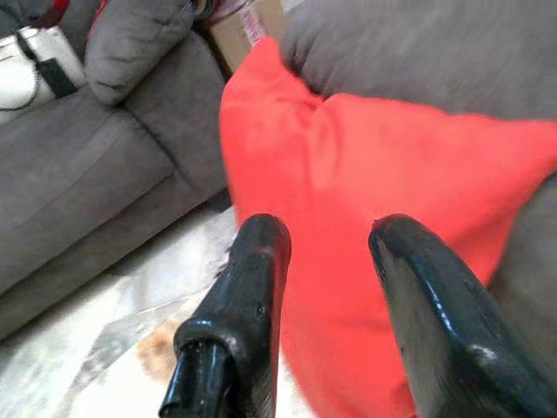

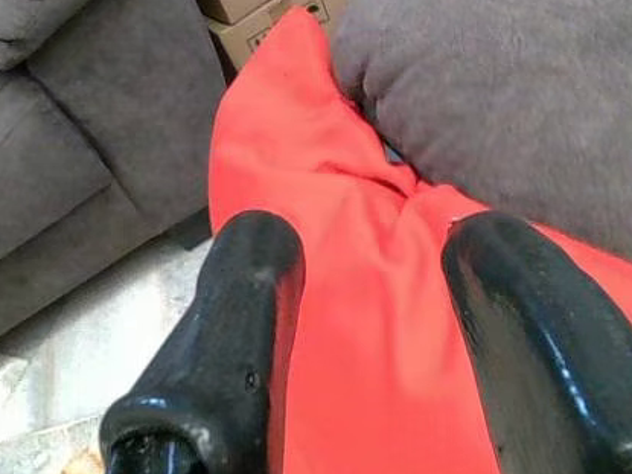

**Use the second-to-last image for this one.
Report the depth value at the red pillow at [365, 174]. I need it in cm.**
22

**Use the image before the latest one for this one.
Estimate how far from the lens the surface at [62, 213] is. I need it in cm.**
77

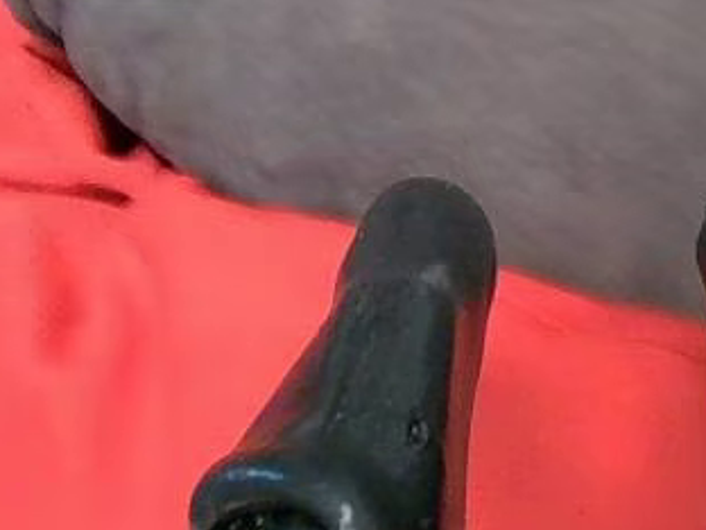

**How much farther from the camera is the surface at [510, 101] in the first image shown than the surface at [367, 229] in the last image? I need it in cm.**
13

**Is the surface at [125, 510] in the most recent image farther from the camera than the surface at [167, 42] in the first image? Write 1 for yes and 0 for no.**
0

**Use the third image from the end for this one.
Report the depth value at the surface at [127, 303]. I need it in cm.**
93

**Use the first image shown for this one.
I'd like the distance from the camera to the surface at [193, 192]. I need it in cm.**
91

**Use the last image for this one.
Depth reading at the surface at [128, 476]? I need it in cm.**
16

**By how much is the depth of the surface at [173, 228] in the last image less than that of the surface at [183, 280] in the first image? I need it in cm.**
72

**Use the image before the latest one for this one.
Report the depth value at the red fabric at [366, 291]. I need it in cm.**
25

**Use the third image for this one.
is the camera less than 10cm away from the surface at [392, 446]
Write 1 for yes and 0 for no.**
1

